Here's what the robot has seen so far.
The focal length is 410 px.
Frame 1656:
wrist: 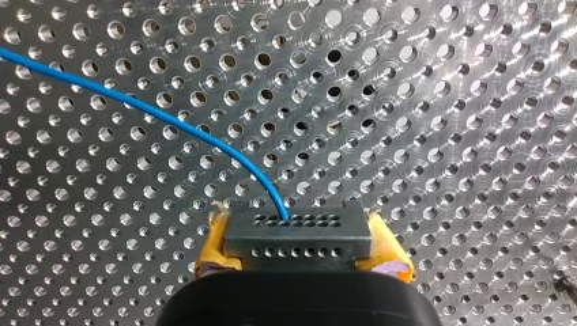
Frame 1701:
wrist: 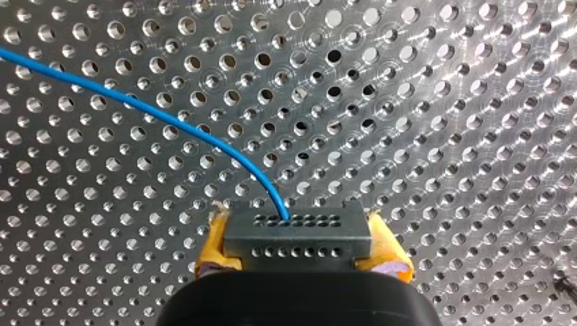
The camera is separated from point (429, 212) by 10.5 inches.
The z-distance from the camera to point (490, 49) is 8.8 inches.
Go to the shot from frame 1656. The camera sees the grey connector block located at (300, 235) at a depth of 4.7 inches.
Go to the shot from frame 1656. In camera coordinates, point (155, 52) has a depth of 9.1 inches.
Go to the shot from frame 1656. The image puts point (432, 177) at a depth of 10.1 inches.
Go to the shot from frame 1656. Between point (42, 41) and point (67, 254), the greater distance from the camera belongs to point (67, 254).
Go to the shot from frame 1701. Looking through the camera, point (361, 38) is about 8.8 inches away.
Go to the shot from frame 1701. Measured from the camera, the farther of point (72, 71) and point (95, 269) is point (95, 269).
